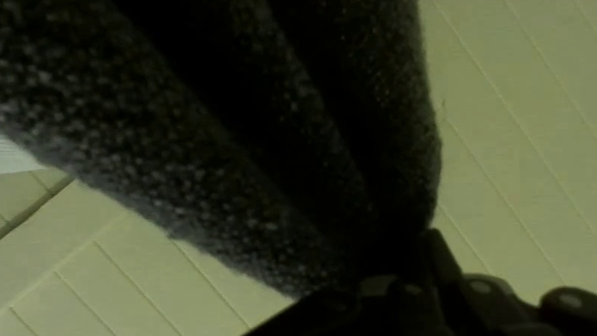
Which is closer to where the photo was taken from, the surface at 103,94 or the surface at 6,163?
The surface at 103,94
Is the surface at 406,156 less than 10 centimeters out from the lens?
No
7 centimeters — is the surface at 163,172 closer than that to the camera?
No
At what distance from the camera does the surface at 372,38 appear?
Approximately 13.2 centimeters
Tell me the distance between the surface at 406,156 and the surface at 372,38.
Approximately 3.3 centimeters
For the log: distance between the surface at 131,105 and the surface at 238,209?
Approximately 3.3 centimeters
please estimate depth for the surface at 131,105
Approximately 10.9 centimeters
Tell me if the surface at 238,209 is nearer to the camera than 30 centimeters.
Yes
